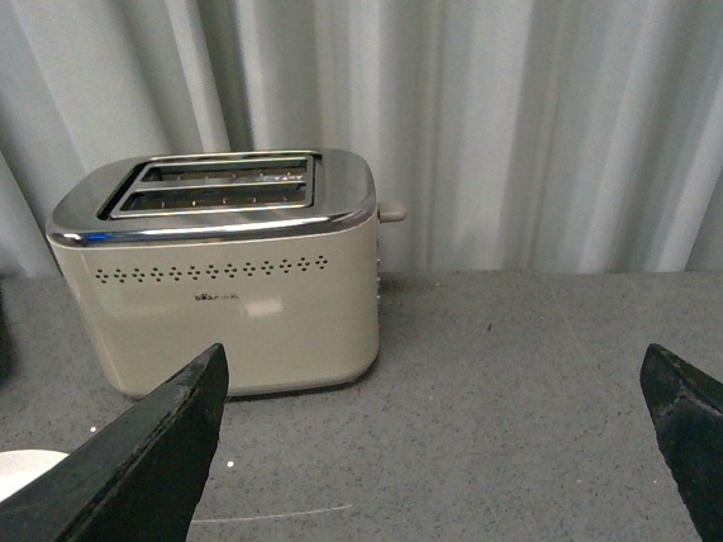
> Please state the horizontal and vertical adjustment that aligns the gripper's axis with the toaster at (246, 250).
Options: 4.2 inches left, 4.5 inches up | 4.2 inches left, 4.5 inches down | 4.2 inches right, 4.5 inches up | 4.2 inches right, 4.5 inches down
4.2 inches left, 4.5 inches down
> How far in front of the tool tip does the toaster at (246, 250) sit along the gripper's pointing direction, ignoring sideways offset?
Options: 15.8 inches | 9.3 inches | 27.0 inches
9.3 inches
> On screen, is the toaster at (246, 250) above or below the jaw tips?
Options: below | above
above
